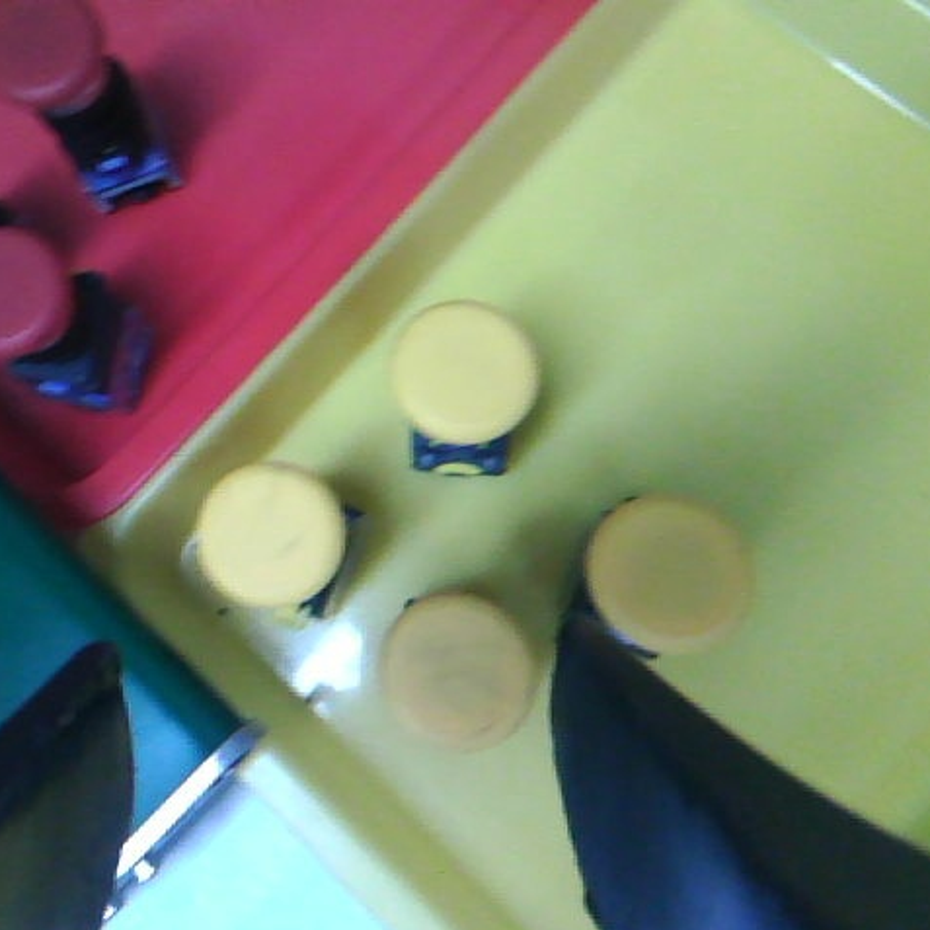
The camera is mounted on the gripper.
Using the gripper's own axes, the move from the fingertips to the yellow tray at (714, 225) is 12.4 cm right, 2.7 cm up and 23.1 cm forward.
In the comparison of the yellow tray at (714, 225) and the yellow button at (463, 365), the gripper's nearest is the yellow button.
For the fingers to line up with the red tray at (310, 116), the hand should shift 1.2 cm left.
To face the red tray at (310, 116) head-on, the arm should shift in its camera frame up.
